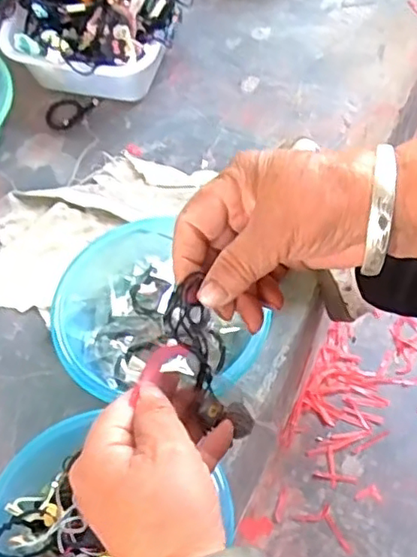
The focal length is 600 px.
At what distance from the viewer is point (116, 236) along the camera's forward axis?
2.407ft

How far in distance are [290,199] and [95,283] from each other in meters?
0.468

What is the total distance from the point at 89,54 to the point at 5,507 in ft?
1.930

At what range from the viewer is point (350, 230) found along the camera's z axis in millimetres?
295

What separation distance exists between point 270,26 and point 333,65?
122 mm

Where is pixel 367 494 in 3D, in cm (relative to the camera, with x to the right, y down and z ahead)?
(21.4, 29.3, 75.2)

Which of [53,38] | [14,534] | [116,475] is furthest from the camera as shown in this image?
[53,38]

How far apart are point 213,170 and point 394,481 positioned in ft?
1.597

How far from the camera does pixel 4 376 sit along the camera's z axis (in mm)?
714

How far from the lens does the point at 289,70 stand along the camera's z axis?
94.5 cm

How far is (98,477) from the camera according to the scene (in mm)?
266

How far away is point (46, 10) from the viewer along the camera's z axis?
0.903 metres

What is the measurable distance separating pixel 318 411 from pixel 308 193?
1.938 ft

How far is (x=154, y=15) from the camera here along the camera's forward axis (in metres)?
0.874

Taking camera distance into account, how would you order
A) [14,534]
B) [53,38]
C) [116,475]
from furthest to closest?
[53,38] > [14,534] > [116,475]

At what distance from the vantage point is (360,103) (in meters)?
0.889

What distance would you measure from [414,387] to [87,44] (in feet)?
2.083

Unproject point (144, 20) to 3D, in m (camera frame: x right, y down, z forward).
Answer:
(-0.074, -0.321, 0.871)

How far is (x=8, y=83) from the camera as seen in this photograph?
2.924ft

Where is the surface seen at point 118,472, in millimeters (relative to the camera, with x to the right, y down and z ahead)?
(-39, 87, 261)

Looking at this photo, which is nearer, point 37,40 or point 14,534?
point 14,534

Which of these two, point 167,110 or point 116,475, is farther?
point 167,110
